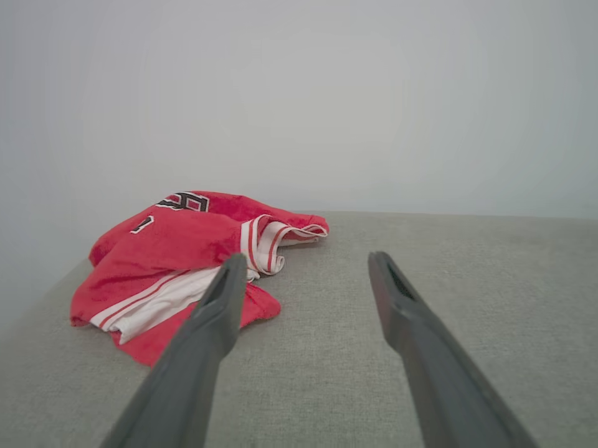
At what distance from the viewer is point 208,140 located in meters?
0.623

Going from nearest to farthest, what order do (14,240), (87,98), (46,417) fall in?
(46,417) < (87,98) < (14,240)

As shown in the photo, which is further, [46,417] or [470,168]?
[470,168]

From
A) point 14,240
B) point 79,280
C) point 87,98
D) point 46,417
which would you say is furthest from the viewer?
point 14,240

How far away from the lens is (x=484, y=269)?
330mm

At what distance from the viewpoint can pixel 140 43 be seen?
0.542 m

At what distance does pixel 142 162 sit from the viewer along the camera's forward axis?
2.140ft

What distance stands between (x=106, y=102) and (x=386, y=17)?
21.45 inches

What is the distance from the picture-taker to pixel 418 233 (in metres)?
0.404

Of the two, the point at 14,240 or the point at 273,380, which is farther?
the point at 14,240

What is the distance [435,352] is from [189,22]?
0.636 metres

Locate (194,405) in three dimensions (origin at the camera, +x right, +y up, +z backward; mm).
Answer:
(-22, -38, -65)

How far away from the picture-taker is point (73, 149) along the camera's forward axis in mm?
644

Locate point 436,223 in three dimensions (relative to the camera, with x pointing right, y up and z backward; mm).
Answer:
(195, 0, -428)

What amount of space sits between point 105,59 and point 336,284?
0.589 metres

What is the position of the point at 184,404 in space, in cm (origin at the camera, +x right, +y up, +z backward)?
(-2.3, -3.7, -6.3)

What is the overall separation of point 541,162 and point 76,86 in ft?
3.101

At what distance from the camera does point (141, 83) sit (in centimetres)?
57.6

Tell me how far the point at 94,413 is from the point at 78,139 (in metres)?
0.599

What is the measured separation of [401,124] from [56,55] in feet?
2.173

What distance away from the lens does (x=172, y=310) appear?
28.6 cm

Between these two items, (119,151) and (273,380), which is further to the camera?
(119,151)

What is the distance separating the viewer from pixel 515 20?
0.501 m
